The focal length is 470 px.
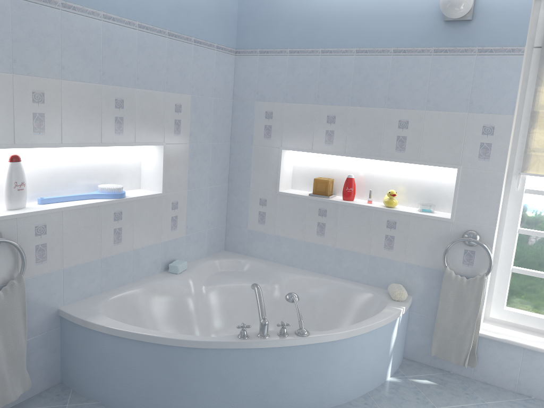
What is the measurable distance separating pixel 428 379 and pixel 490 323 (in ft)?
1.81

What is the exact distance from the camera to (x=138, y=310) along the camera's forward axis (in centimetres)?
294

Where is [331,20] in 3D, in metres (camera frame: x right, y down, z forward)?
(0.40, -1.25, 3.21)

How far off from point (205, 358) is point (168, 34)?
197 centimetres

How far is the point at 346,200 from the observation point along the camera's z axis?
3.37 m

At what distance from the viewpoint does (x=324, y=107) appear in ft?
10.9

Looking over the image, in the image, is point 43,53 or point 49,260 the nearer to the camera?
point 43,53

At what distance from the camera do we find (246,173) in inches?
146

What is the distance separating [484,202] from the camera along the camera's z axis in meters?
2.86

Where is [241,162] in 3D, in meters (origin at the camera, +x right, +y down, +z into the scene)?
(-0.24, -0.32, 3.71)

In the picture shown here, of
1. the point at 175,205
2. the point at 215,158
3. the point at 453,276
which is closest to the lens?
the point at 453,276

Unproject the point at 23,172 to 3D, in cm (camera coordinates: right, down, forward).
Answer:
(-126, -16, 238)

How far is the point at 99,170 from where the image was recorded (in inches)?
115

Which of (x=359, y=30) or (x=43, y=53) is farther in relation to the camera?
(x=359, y=30)

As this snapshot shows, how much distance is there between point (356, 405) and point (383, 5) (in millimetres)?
2444

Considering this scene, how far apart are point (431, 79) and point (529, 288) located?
145 cm

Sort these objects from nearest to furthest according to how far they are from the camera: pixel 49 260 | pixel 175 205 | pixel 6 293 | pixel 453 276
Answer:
pixel 6 293 < pixel 49 260 < pixel 453 276 < pixel 175 205

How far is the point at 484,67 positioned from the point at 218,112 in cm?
183

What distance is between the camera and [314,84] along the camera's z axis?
3.32m

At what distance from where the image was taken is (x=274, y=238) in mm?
3644

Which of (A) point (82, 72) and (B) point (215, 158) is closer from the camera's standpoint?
(A) point (82, 72)

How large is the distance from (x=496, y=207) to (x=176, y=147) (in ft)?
6.80

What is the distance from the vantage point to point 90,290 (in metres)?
2.75
